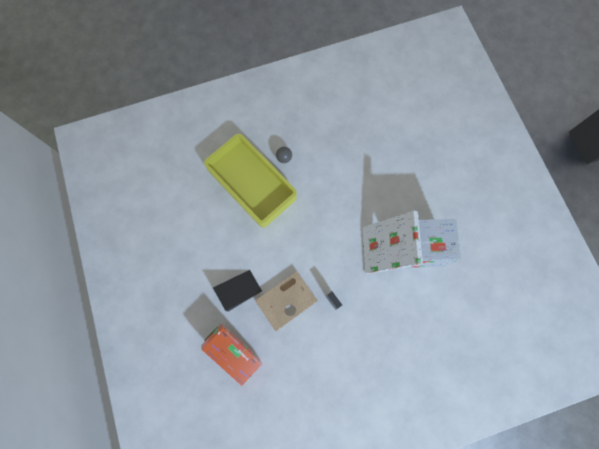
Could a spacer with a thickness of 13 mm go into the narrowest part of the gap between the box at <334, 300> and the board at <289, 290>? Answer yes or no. yes
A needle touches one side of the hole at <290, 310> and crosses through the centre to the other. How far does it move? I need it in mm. 27 mm
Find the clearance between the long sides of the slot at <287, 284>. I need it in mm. 18 mm
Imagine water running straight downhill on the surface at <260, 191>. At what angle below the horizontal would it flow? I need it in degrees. 0 deg
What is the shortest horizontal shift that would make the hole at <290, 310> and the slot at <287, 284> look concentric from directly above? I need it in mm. 60 mm
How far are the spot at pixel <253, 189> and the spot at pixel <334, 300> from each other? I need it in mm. 346 mm
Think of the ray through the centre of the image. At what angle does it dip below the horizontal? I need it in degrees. 76 deg
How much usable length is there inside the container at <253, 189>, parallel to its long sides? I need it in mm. 207 mm
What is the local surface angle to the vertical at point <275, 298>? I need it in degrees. 90 deg
